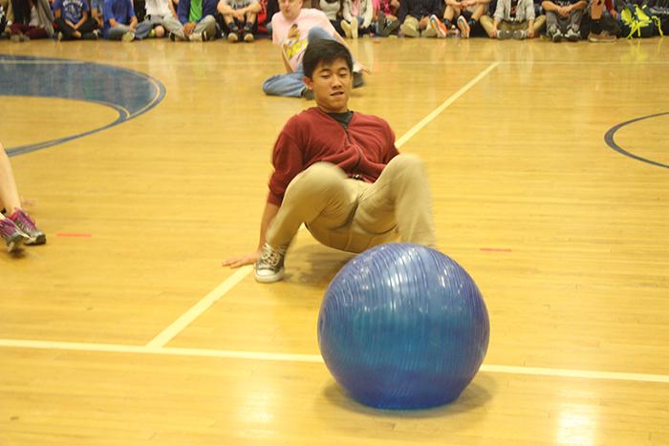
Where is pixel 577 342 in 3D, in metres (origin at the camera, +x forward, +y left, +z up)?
(3.42, -0.89, -0.44)

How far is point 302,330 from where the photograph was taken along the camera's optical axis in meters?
3.61

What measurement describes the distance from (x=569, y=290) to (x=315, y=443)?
5.28 ft

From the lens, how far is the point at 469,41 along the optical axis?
45.6ft

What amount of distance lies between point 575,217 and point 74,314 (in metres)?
2.63

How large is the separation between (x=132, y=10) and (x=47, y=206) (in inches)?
447

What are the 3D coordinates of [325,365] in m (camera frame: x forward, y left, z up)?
(3.22, 0.03, -0.49)

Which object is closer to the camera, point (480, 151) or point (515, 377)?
point (515, 377)

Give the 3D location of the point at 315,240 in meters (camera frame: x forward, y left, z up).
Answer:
(4.79, 0.10, -0.09)

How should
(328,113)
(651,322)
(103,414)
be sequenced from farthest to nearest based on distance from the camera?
(328,113)
(651,322)
(103,414)

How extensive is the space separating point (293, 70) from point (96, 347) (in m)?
6.00

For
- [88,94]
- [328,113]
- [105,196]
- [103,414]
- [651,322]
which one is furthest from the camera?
[88,94]

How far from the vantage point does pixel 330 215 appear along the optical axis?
159 inches

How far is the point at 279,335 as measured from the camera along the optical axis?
3570mm

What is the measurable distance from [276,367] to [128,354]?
0.57 m

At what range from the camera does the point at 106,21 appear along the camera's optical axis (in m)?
16.1

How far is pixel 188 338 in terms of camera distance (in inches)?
141

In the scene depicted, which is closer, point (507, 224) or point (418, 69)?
point (507, 224)

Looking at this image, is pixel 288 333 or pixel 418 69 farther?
pixel 418 69

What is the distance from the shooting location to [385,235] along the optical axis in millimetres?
4160

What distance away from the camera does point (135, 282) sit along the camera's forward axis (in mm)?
4223

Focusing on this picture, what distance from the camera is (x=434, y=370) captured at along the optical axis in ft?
9.25

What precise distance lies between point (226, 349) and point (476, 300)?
1039 mm
